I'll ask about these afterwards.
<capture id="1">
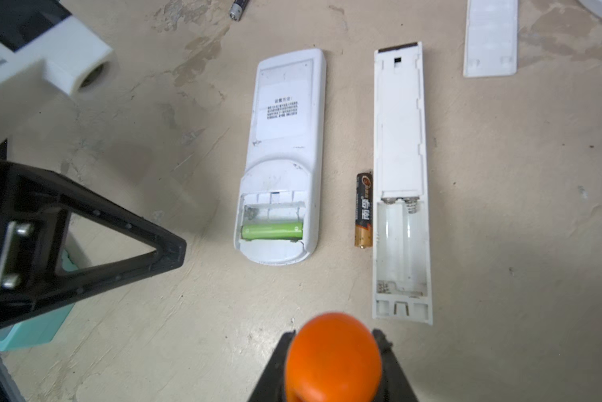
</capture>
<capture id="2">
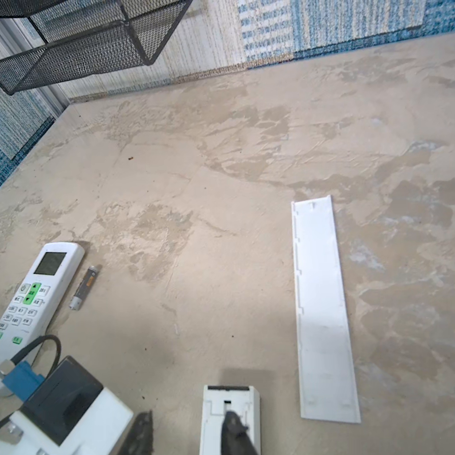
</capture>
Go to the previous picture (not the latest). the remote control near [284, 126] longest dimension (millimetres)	146
